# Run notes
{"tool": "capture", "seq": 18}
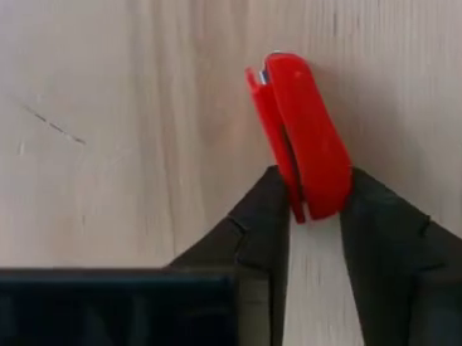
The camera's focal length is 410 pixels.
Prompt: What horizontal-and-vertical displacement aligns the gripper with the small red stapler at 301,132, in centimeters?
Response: left: 0.5 centimeters, up: 2.3 centimeters

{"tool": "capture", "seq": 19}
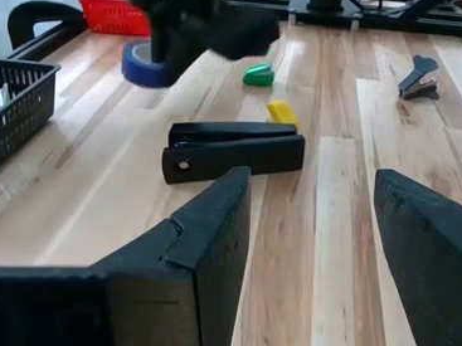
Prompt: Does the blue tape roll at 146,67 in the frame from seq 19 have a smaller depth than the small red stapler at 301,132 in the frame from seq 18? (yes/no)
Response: no

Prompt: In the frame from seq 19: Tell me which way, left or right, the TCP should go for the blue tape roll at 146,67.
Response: left

